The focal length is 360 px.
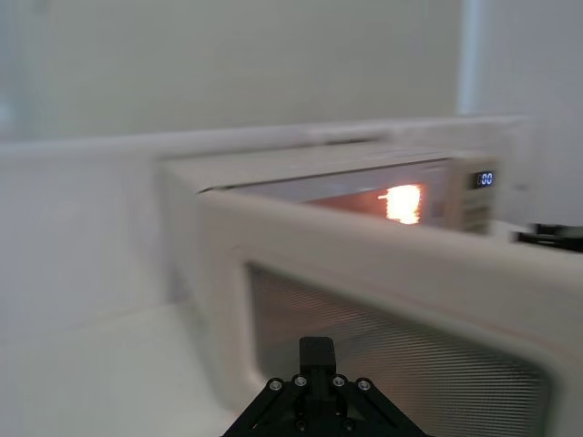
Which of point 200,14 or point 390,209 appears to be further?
point 200,14

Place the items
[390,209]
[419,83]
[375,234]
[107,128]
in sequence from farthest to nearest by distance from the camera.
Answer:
1. [419,83]
2. [107,128]
3. [390,209]
4. [375,234]

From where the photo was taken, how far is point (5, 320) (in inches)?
20.99

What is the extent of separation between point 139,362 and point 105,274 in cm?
17.4

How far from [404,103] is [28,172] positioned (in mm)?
866

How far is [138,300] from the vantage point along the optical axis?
2.042 feet

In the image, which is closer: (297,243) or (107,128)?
(297,243)

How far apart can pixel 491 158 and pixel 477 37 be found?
2.528 ft

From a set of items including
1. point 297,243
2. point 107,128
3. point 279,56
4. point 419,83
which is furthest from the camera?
point 419,83

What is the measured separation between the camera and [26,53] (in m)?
0.553

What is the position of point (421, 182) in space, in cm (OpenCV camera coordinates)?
(16.9, -4.9, 48.2)

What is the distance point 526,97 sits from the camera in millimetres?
986

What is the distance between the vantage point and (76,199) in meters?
0.536

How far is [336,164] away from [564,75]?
0.839m

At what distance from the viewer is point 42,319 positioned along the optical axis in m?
0.556

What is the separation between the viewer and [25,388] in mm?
448

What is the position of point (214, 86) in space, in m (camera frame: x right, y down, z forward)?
(-0.157, -0.260, 0.705)

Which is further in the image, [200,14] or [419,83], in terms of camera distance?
[419,83]

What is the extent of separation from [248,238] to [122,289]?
41.0 centimetres

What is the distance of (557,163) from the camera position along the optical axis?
3.130 feet

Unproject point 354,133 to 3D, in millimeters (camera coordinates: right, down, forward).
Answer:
(123, -175, 738)

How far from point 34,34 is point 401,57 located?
0.796 metres

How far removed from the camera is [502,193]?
1.001 meters
